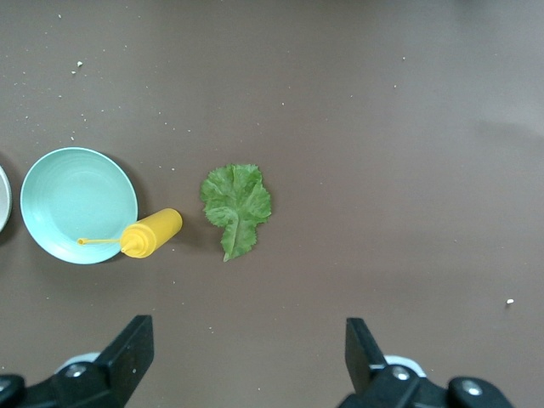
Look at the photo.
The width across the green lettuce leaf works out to 11.0 cm.
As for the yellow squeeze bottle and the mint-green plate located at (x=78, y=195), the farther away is the mint-green plate.
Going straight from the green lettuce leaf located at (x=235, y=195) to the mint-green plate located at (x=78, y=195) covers 27.4 cm.
